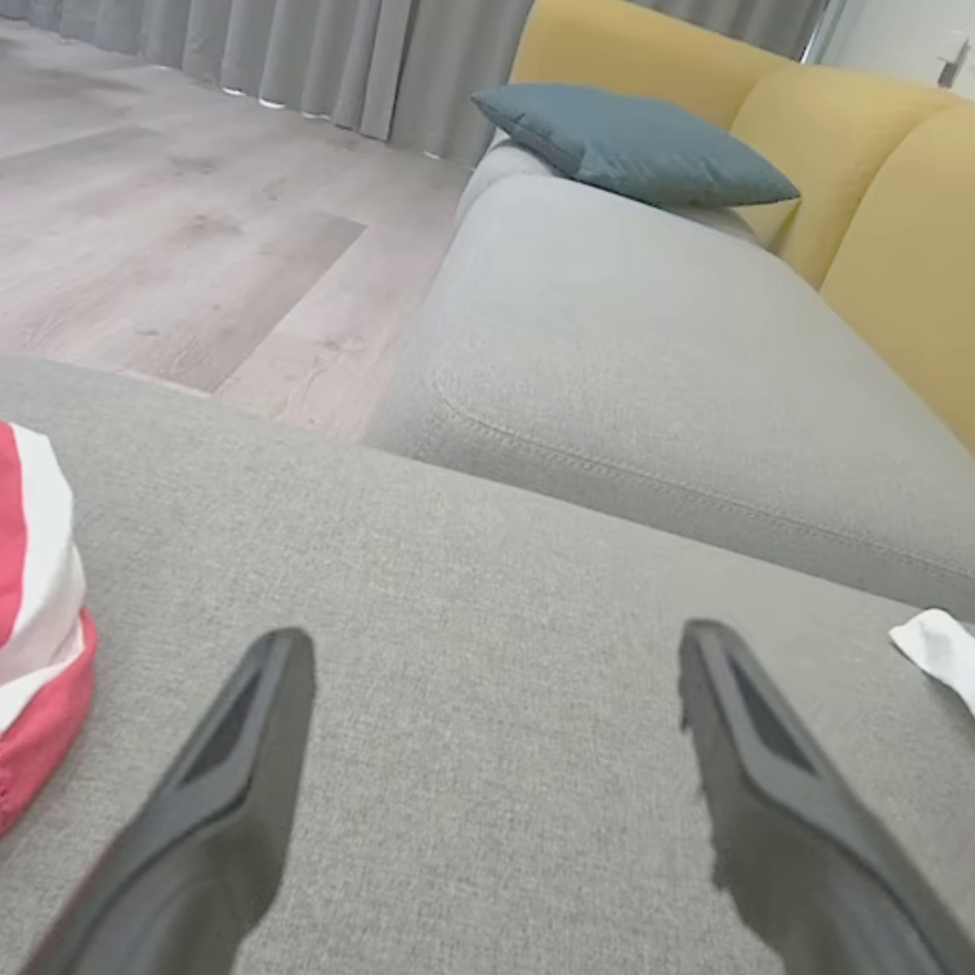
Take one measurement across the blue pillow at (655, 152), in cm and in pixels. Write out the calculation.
Physical size ≈ 64.4 cm
Edge pixels: (477, 93), (795, 199)
Apparent size = √((795 - 477)² + (199 - 93)²) = 335 px
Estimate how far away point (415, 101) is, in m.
3.46
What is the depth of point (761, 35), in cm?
328.0
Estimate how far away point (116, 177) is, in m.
2.04
